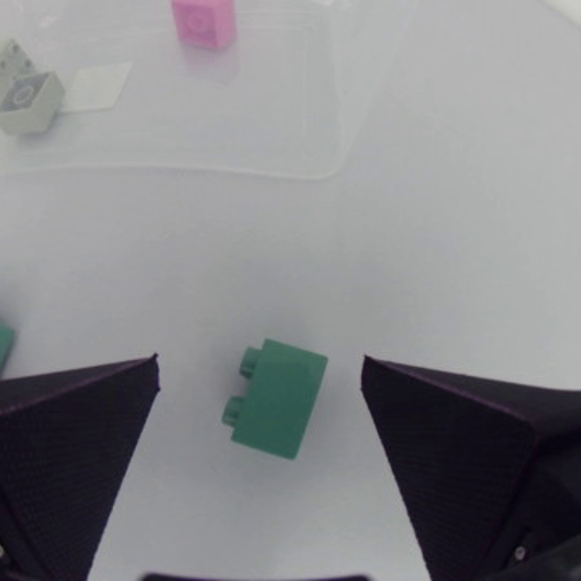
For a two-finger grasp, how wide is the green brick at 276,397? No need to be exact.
2 centimeters

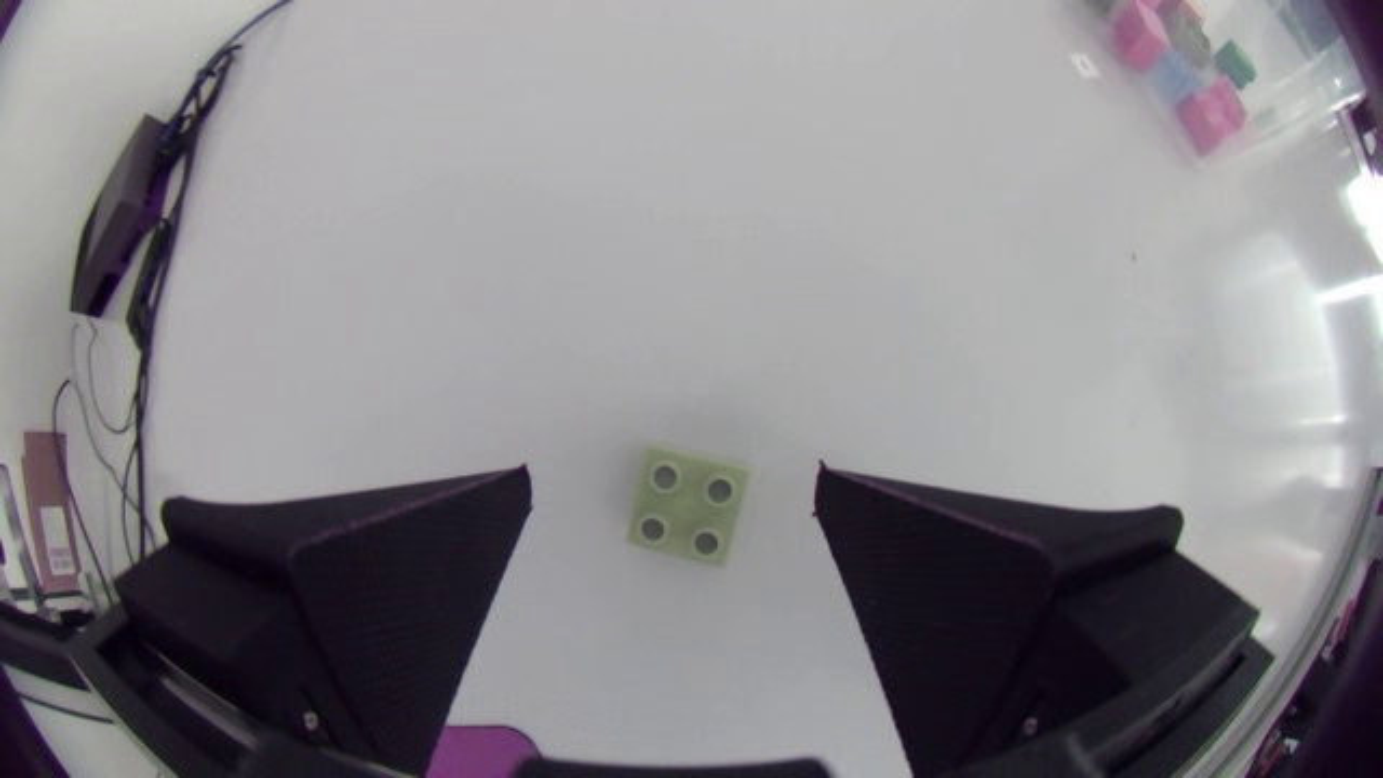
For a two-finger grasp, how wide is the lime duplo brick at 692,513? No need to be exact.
3 centimeters

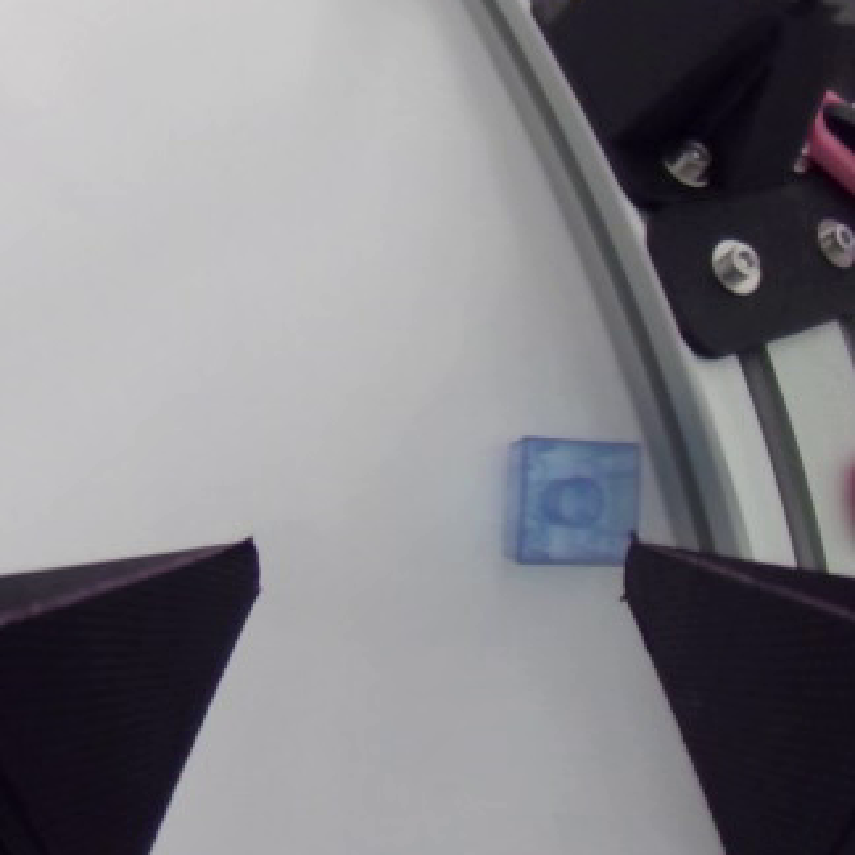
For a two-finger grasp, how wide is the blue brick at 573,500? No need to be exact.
3 centimeters

